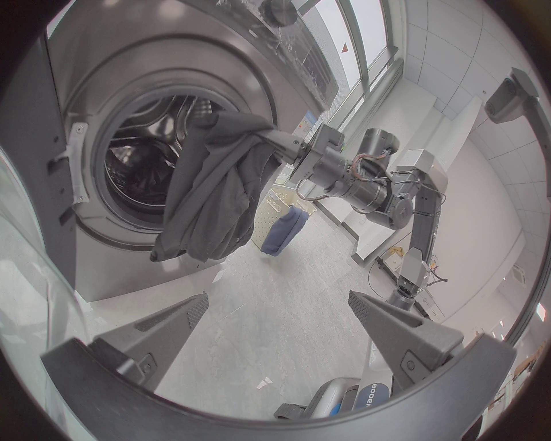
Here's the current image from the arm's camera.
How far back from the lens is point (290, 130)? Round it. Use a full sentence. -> Point (290, 130) has a depth from the camera of 35 centimetres.
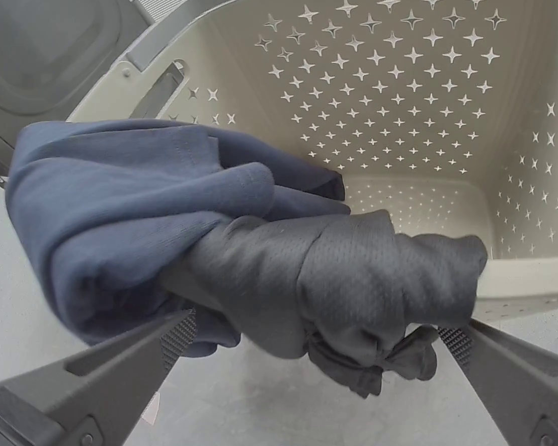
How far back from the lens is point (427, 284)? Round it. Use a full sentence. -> Point (427, 284) has a depth from the camera of 6 centimetres.
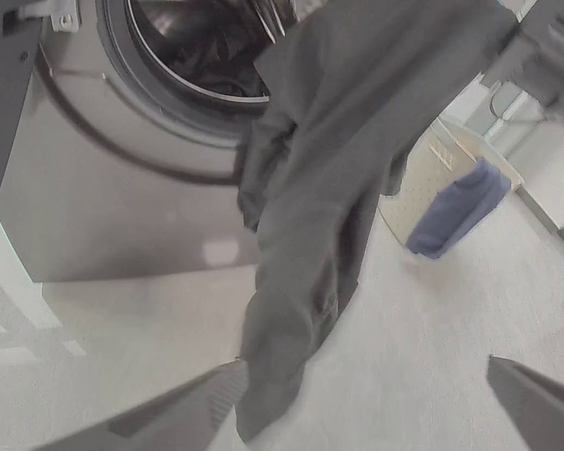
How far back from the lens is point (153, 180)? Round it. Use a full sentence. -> Point (153, 180) has a depth from the camera of 34 centimetres.
